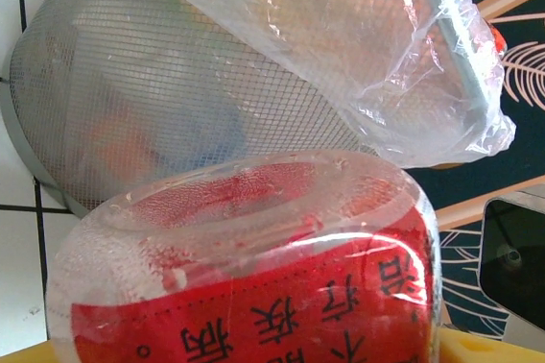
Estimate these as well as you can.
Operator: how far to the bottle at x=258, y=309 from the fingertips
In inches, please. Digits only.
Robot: 1.7
